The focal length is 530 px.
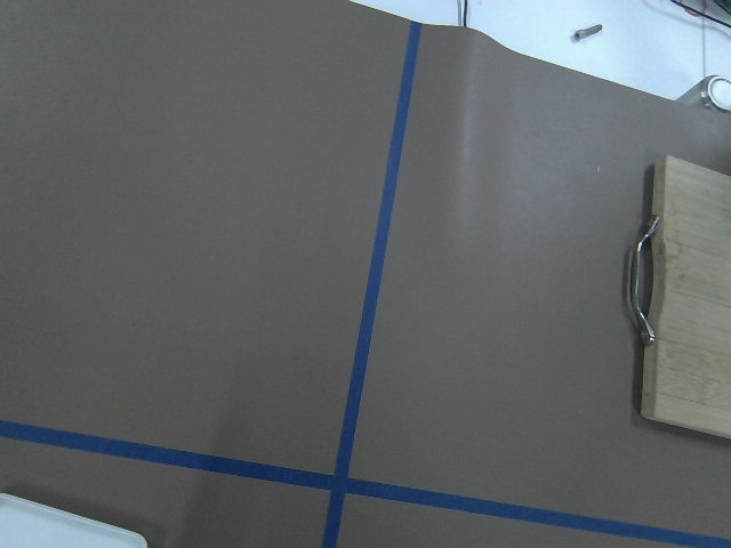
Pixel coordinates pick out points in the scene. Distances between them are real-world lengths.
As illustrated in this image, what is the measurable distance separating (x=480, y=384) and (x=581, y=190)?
203 mm

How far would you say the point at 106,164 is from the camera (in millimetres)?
395

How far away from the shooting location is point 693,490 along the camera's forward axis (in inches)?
17.05

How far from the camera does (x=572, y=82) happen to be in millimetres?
506

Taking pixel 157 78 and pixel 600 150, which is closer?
pixel 157 78

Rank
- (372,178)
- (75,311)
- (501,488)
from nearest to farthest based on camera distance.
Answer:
(75,311) < (501,488) < (372,178)

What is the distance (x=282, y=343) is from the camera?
39.2 cm

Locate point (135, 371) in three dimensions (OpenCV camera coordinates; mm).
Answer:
(-159, 65, 366)

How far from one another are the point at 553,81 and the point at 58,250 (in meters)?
0.45

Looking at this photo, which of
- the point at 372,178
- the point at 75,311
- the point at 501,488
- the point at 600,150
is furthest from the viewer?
the point at 600,150

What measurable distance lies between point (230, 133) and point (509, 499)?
356mm

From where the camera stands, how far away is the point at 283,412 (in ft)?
1.25

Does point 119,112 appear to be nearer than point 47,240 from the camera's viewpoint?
No

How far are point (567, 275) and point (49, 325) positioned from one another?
0.40 metres

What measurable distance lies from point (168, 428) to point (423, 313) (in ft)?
0.67

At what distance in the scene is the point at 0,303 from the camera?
0.36 m

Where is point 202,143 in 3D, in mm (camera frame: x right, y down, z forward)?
(-127, -105, 415)

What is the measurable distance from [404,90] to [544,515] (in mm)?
364

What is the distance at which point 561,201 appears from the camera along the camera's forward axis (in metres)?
0.47

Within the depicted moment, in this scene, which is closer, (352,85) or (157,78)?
(157,78)

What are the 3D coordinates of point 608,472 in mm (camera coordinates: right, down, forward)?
(192, 155, 421)

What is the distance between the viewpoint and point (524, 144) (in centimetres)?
47.8

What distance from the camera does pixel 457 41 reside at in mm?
487
